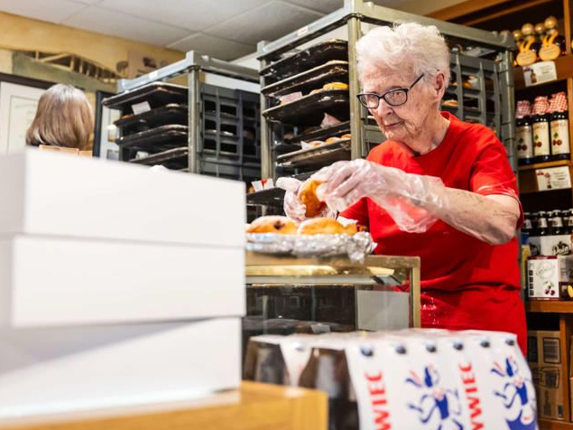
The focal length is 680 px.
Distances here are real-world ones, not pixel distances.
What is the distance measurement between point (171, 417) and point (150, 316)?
0.13 meters

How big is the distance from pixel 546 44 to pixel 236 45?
2477 mm

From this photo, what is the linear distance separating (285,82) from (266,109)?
21cm

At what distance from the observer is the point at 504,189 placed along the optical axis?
5.51 ft

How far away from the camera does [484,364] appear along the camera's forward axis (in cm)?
113

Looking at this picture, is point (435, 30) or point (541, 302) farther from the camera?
point (541, 302)

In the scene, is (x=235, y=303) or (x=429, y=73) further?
(x=429, y=73)

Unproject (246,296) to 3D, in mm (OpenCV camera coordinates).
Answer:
(-88, 182, 1520)

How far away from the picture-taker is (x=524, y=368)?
1189mm

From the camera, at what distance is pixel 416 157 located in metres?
1.98

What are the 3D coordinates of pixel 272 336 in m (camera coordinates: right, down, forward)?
(-0.02, 0.21, 1.17)

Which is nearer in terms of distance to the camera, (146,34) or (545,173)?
(545,173)

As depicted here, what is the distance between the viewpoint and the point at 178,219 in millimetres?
875

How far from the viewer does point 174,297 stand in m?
0.86

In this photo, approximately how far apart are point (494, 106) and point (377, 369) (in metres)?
2.61

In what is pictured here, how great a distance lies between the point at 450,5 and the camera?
4.04 meters

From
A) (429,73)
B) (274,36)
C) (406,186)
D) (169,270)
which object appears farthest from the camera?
(274,36)

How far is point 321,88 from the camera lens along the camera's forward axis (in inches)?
129

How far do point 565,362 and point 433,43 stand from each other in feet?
5.91

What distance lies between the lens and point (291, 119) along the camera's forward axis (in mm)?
3659

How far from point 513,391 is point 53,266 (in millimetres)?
784

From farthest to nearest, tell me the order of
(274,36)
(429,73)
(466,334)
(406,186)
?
1. (274,36)
2. (429,73)
3. (406,186)
4. (466,334)

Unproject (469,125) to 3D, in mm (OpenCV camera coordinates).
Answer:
(527, -258, 1954)
